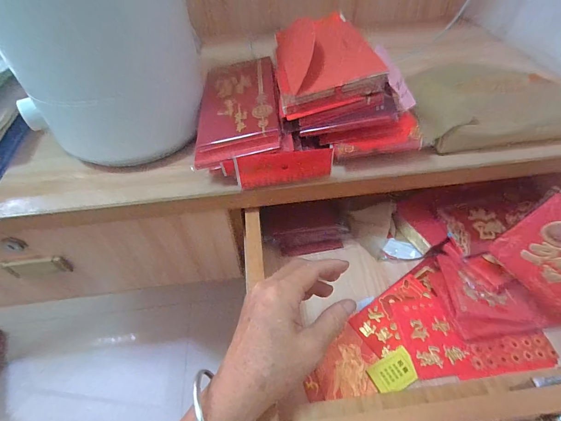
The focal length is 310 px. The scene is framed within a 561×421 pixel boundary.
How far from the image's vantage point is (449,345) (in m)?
0.37

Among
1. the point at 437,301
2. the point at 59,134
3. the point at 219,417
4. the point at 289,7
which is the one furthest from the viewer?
the point at 289,7

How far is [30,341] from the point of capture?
1.09 metres

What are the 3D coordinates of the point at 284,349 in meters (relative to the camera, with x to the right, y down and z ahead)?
(0.003, 0.098, 0.219)

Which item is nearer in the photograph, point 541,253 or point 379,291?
point 541,253

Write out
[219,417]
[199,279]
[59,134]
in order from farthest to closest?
1. [199,279]
2. [59,134]
3. [219,417]

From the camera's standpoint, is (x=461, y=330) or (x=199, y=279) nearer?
(x=461, y=330)

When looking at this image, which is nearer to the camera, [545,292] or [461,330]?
[545,292]

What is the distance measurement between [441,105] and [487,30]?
0.41 metres

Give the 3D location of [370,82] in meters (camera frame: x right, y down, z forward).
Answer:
(0.088, -0.125, 0.307)

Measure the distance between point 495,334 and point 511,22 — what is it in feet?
1.82

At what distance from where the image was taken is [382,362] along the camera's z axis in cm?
36.1

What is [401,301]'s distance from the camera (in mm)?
407

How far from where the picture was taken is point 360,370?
356mm

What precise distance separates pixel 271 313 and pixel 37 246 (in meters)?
0.33

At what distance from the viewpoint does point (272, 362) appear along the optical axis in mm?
215

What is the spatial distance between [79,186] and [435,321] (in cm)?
46.0

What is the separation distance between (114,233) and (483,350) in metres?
0.46

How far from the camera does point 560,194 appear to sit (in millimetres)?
323

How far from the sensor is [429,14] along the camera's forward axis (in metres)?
0.67

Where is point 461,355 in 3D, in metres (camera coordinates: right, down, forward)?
(0.209, 0.167, 0.361)

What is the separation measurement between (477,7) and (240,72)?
56.8 centimetres

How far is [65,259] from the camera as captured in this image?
404 mm
